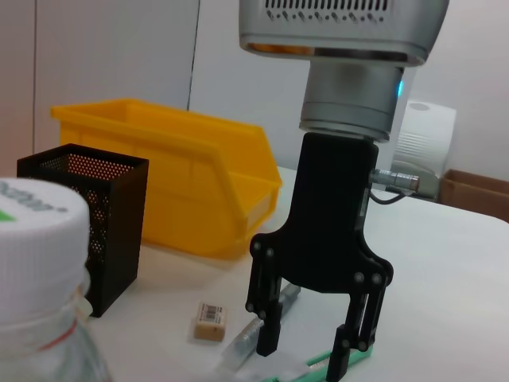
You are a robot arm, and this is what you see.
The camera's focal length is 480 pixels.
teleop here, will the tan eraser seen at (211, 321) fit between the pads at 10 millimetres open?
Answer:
No
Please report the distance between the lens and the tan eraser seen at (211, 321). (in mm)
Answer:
I'd say 365 millimetres.
